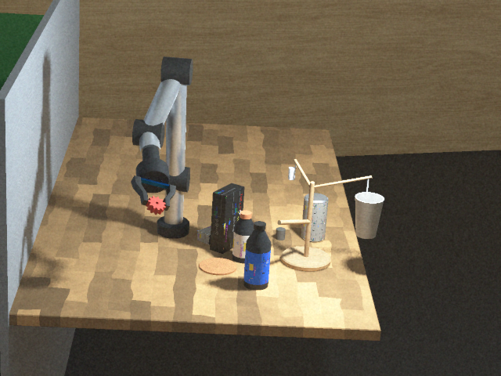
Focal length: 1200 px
Estimate the camera's range to the gear at x=156, y=205.
(a) 2 feet
(b) 9 feet
(c) 1 foot
(d) 5 feet
-> b
Please report the distance between the lens and the box at x=225, y=216.
(a) 6 feet
(b) 3 feet
(c) 10 feet
-> c
the depth at the coaster at x=218, y=266?
(a) 5 feet
(b) 10 feet
-> b
Depth estimate for the bottle at x=257, y=258, please.
(a) 2 feet
(b) 3 feet
(c) 5 feet
(d) 10 feet
-> d
Can you measure the gear at x=156, y=205 to the box at x=225, y=216?
(a) 3 feet
(b) 1 foot
(c) 2 feet
-> b
Estimate the distance that separates the point at x=358, y=175 and the bottle at x=257, y=258.
(a) 3 feet
(b) 10 feet
(c) 6 feet
(d) 2 feet
-> b
